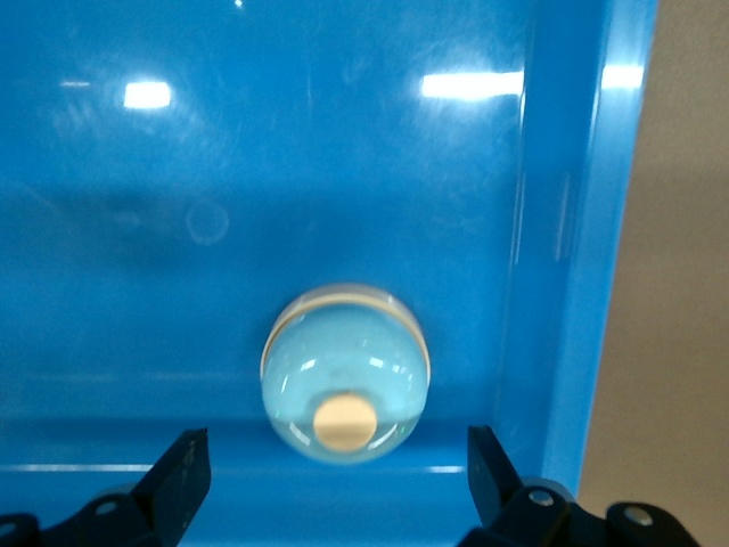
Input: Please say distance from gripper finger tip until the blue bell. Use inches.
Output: about 1.5 in
